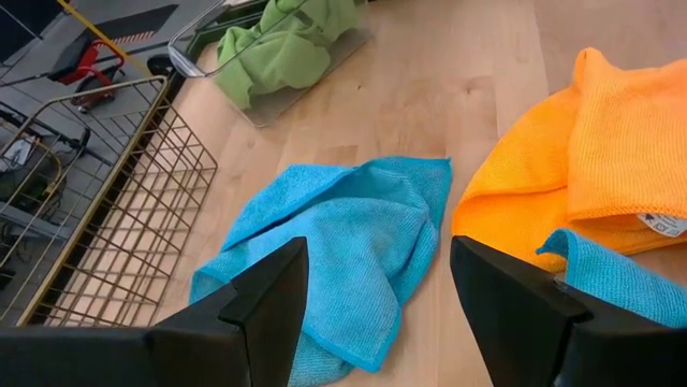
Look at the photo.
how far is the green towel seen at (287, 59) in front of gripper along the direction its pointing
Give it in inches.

13.8 inches

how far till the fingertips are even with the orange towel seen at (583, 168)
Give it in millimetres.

130 millimetres

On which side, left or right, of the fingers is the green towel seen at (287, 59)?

Left

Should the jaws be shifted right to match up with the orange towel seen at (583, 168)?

Yes

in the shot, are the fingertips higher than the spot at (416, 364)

Yes

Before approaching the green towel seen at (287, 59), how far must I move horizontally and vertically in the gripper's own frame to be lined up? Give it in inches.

3.3 inches to the left, 2.7 inches up

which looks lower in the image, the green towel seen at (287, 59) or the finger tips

The finger tips

